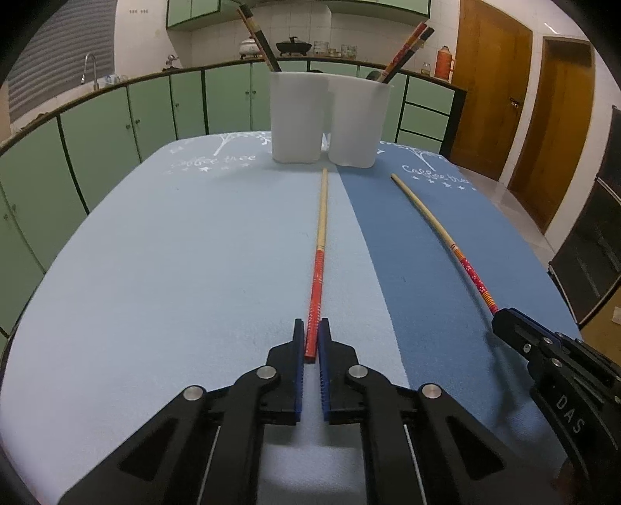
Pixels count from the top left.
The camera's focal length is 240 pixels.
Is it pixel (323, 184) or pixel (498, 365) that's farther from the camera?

pixel (323, 184)

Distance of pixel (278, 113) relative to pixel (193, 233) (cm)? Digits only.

18

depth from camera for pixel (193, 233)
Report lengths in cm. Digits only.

18

